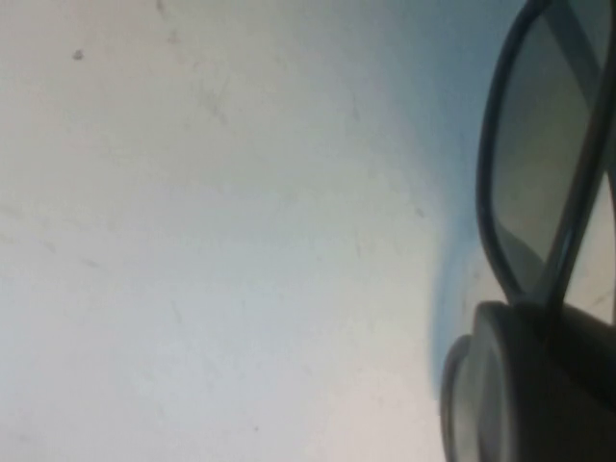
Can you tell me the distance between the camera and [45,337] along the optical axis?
0.18 meters

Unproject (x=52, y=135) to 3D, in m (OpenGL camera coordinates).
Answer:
(-0.068, 0.029, -0.157)

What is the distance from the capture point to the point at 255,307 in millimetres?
171

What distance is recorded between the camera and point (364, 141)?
0.496ft

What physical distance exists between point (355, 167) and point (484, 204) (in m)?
0.04

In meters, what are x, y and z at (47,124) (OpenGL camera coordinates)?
(-0.069, 0.032, -0.157)

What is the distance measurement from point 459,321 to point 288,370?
0.05m

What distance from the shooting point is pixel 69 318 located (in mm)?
178

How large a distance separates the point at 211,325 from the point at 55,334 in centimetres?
4.9

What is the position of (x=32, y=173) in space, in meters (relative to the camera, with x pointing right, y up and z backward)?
(-0.075, 0.019, -0.162)

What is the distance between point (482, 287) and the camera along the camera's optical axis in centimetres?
16.3

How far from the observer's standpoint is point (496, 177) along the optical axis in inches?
6.04

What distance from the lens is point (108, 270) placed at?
170mm

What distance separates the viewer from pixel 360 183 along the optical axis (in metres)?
0.15

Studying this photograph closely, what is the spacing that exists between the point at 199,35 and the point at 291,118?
30 millimetres

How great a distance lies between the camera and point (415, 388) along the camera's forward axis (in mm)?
176
